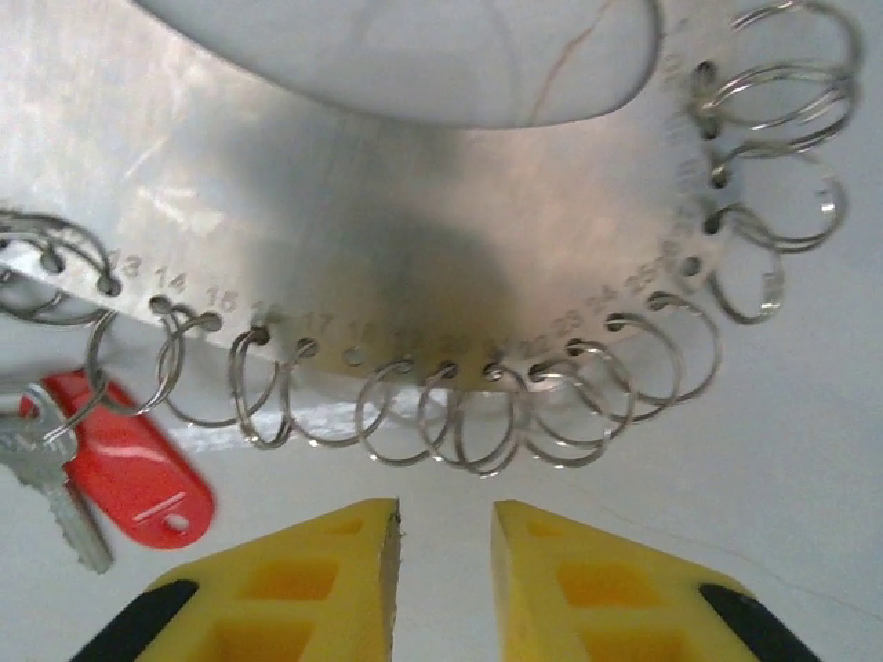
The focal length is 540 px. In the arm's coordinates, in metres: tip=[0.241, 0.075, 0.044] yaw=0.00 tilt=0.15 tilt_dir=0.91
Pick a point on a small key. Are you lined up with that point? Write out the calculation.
Small key: pixel (37, 461)
Spot straight below the gripper: (434, 440)
Offset right in the image ≈ -0.084 m
Offset up in the image ≈ -0.001 m
Image right, in the arm's axes = (cos(yaw), sin(yaw)) = (cos(0.00), sin(0.00)) = (1.000, 0.000)
Image up, in the arm's axes = (-sin(yaw), cos(yaw)) = (0.000, 1.000)
Move = offset right × image right + offset up × image up = -0.084 × (1.000, 0.000) + (-0.001) × (0.000, 1.000) = (-0.084, -0.001) m
Goal = tip + move = (0.241, 0.075) + (-0.084, -0.001) = (0.157, 0.074) m
Distance to move = √((-0.084)² + (-0.001)²) = 0.084 m
Lined up (within 0.02 m)? 0.084 ≥ 0.02, so no
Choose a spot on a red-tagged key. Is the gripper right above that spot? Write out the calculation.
Red-tagged key: pixel (127, 468)
Spot straight below the gripper: (434, 440)
Offset right in the image ≈ -0.066 m
Offset up in the image ≈ -0.003 m
Image right, in the arm's axes = (cos(yaw), sin(yaw)) = (cos(0.00), sin(0.00)) = (1.000, 0.000)
Image up, in the arm's axes = (-sin(yaw), cos(yaw)) = (0.000, 1.000)
Move = offset right × image right + offset up × image up = -0.066 × (1.000, 0.000) + (-0.003) × (0.000, 1.000) = (-0.066, -0.003) m
Goal = tip + move = (0.241, 0.075) + (-0.066, -0.003) = (0.175, 0.072) m
Distance to move = √((-0.066)² + (-0.003)²) = 0.066 m
Lined up (within 0.02 m)? 0.066 ≥ 0.02, so no
